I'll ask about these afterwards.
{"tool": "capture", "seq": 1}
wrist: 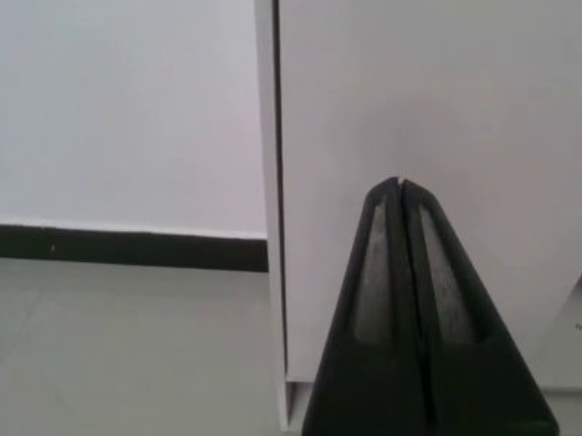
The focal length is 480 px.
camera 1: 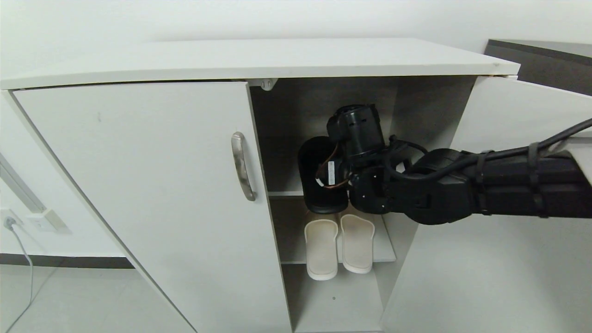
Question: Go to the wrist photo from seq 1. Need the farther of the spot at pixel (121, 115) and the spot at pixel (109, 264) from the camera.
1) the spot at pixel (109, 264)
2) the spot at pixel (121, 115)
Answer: 1) the spot at pixel (109, 264)

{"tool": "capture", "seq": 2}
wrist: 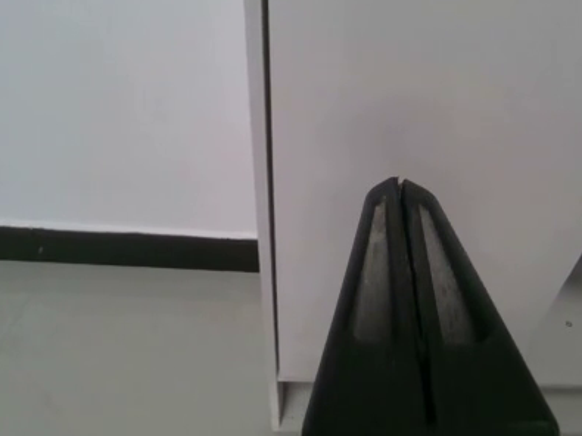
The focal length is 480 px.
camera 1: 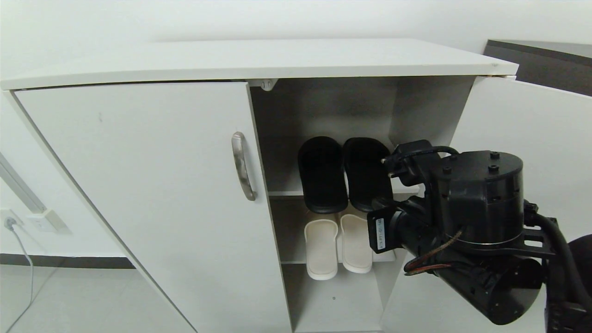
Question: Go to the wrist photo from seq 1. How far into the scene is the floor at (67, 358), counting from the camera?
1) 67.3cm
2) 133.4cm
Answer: 1) 67.3cm

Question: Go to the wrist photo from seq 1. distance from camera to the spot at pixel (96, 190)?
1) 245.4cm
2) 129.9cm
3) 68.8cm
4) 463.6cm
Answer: 3) 68.8cm

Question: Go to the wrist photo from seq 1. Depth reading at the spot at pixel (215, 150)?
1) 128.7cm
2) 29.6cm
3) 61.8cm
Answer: 3) 61.8cm

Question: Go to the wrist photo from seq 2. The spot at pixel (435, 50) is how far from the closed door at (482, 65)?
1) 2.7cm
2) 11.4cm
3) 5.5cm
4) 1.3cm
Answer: 1) 2.7cm

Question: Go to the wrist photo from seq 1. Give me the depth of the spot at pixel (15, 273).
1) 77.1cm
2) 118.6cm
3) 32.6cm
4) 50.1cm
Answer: 1) 77.1cm

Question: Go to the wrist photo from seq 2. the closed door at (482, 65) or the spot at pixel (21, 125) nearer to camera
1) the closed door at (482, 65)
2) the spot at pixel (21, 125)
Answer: 1) the closed door at (482, 65)

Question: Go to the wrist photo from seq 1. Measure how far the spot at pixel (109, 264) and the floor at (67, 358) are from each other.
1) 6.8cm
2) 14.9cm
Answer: 2) 14.9cm

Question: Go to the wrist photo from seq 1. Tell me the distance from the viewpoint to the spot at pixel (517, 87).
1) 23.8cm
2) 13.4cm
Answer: 1) 23.8cm

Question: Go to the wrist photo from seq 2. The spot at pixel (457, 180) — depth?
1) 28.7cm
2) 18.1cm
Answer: 1) 28.7cm

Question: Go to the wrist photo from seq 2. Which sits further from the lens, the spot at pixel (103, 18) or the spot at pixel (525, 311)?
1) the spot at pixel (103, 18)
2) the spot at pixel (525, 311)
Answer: 1) the spot at pixel (103, 18)

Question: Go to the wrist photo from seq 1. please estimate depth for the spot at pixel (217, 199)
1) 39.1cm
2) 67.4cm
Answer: 2) 67.4cm

